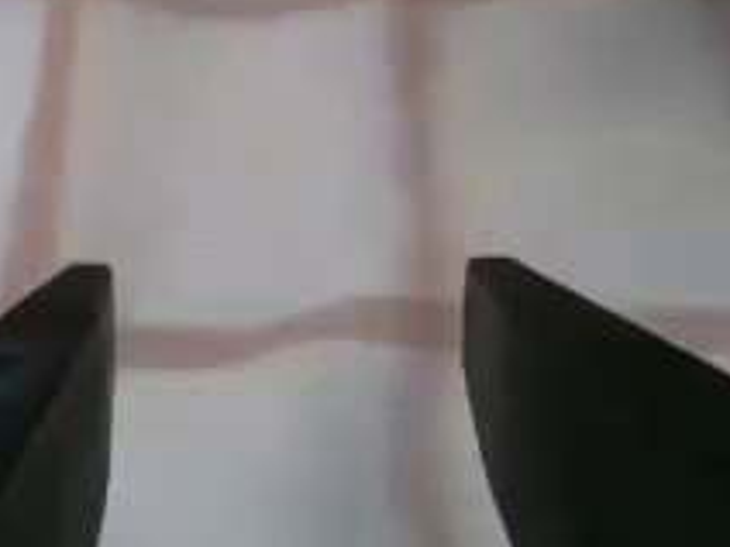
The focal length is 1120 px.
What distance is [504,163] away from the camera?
6.73 inches

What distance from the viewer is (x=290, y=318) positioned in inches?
6.02

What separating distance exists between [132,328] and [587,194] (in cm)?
6.9

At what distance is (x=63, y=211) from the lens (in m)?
0.157

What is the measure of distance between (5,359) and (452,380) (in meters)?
0.081

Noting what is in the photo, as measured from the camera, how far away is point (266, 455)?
0.142 m

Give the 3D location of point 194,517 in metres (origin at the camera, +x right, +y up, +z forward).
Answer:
(-0.021, -0.029, 0.138)

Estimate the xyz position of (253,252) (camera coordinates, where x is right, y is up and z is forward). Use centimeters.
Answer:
(-1.6, 0.3, 15.8)

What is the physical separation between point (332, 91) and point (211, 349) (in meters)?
0.048

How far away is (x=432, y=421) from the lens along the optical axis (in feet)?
0.483

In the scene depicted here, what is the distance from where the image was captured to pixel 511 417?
0.098 metres

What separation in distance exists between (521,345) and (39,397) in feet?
0.132

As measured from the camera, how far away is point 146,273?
0.506 ft

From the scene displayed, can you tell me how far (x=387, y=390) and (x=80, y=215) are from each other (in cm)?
5.0

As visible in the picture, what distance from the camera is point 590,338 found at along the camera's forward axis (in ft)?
0.297

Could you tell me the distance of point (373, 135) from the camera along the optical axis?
0.170m

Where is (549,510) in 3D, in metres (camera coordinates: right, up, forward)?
(0.014, -0.018, 0.093)
